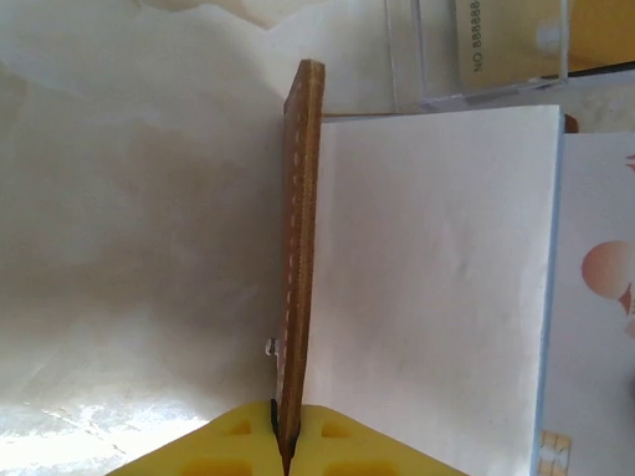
So how far away from us is the point at column 219, row 36 in this picture?
[A] 5.1 inches
[B] 23.9 inches
[C] 2.4 inches
[D] 11.1 inches
A
Estimate depth: the point at column 553, row 109.
[A] 4.2 inches
[B] 2.4 inches
[C] 1.4 inches
A
Distance, the point at column 542, row 347 to the point at column 553, row 339?
0.3 inches
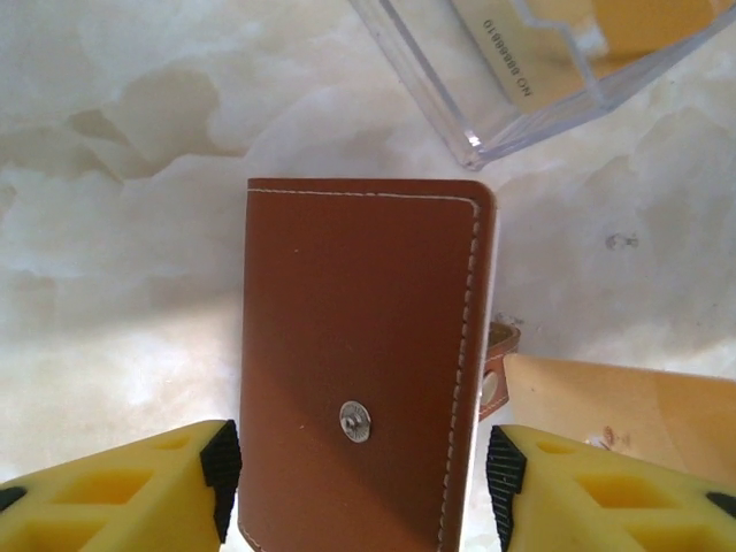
So how far away from us is the point at column 304, row 283 in this picture?
[A] 4.1 inches
[B] 6.9 inches
A
Estimate depth: the point at column 236, row 184.
[A] 5.3 inches
[B] 8.1 inches
A
Distance, the point at column 529, row 291 to the point at column 481, row 495?
[A] 1.5 inches
[B] 0.8 inches
[C] 3.2 inches
C
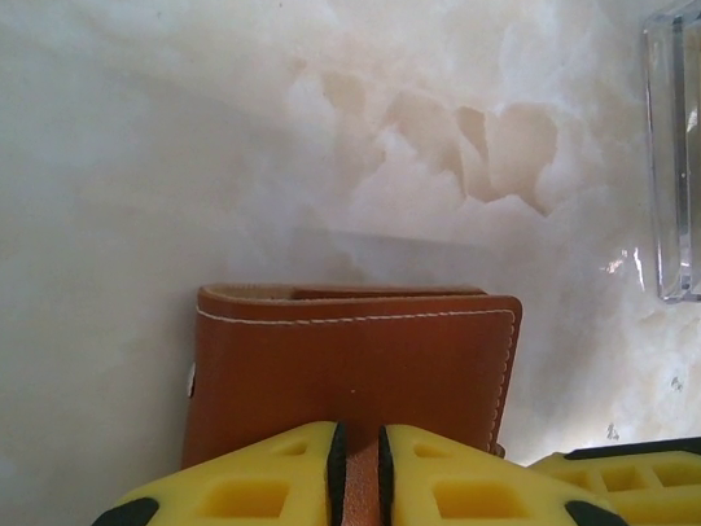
So how far away from us is the point at column 367, row 119 in this picture?
[A] 8.1 inches
[B] 4.0 inches
B
Estimate depth: the point at column 169, row 33.
[A] 3.1 inches
[B] 2.1 inches
A
Distance, the point at column 585, row 362 to the point at column 250, row 115?
[A] 5.6 inches
[B] 3.8 inches
A
